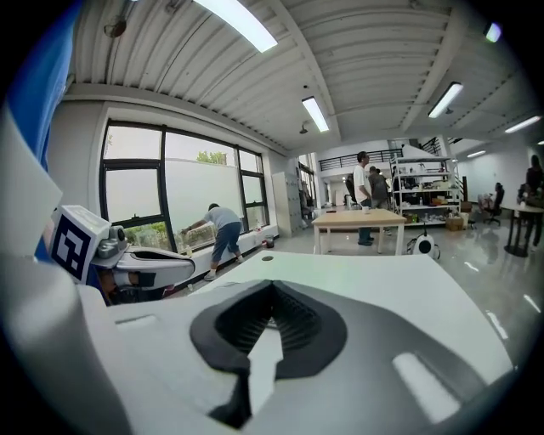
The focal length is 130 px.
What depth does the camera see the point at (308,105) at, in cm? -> 160.2 cm
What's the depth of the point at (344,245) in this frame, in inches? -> 97.1 in
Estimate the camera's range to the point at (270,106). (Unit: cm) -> 201.8 cm
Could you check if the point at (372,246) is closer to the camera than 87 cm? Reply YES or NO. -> NO
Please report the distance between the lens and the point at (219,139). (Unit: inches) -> 98.4 in
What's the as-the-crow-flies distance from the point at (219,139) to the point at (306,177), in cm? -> 361.7 cm
